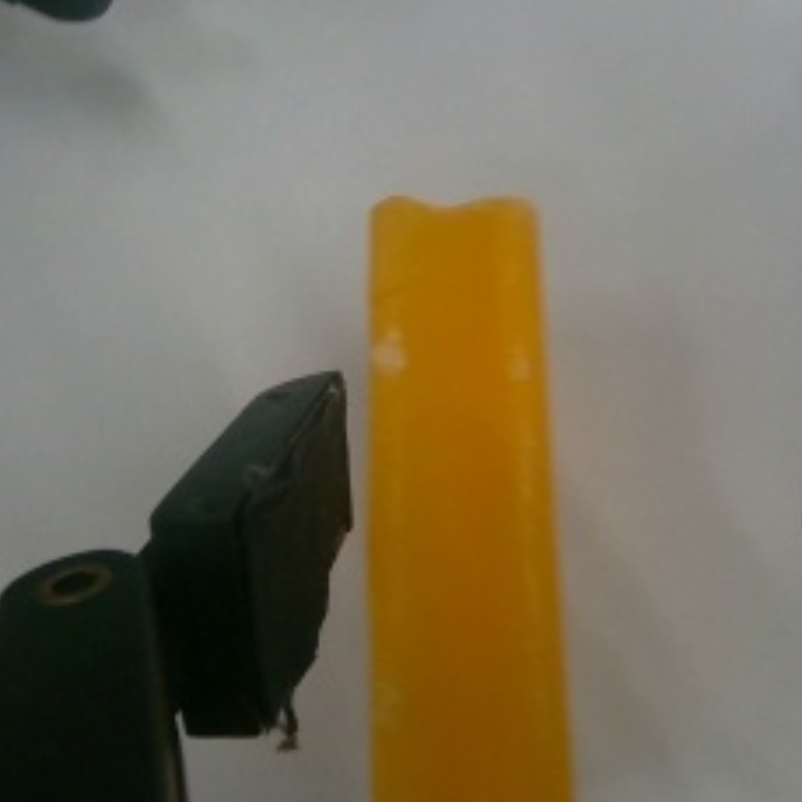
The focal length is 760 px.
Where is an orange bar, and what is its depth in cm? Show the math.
Position in the image: (464, 565)
Edge pixels: (374, 503), (552, 498)
Apparent size = sqrt((552 - 374)**2 + (503 - 498)**2) = 178 px
Actual size ~ 2.7 cm
Depth = focal length * actual size / apparent size = 760 * 2.7 / 178 = 11.5 cm
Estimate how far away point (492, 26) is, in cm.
21.3
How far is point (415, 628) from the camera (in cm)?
10.7
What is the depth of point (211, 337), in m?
0.187
